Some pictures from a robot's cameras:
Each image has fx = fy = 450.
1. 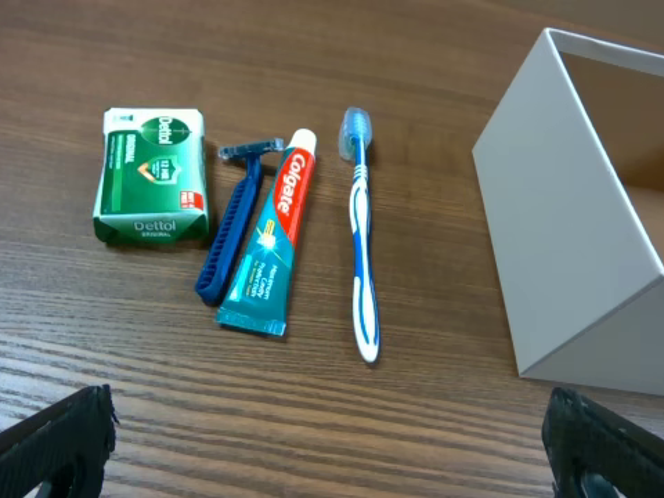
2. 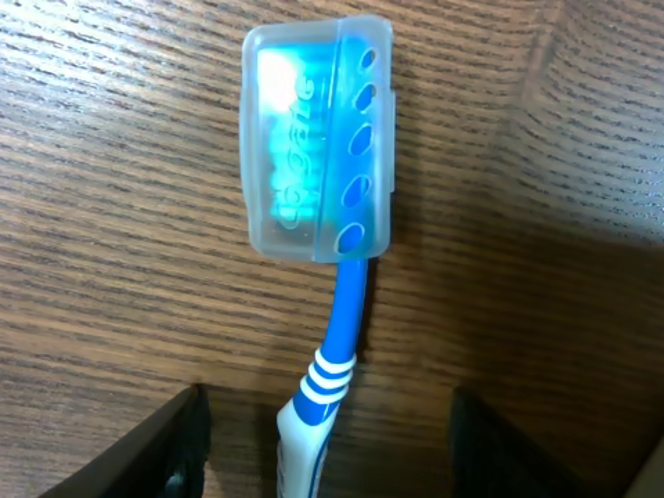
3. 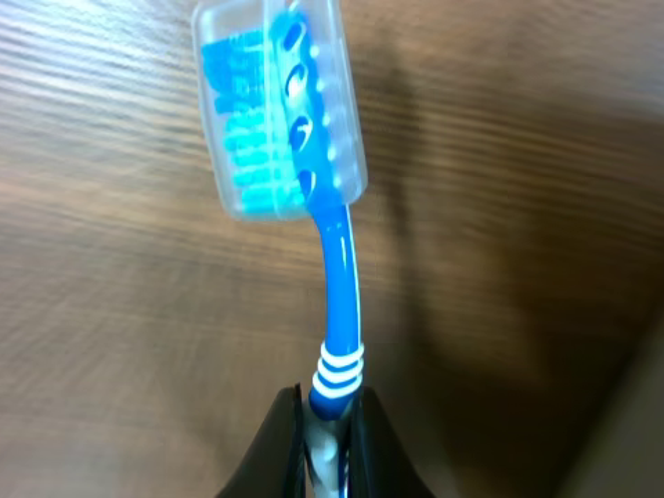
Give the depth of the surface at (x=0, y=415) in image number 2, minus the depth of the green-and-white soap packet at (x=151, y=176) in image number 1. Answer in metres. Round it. -0.14
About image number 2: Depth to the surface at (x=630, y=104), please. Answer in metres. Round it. 0.09
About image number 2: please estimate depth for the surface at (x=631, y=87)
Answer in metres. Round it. 0.09
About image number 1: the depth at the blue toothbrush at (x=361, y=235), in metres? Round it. 0.26
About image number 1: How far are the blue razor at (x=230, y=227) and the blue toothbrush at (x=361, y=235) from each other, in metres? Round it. 0.08
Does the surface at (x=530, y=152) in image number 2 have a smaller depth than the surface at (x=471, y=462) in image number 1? Yes
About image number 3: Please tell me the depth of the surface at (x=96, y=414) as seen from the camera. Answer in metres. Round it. 0.14
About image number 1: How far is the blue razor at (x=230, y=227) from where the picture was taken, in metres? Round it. 0.25
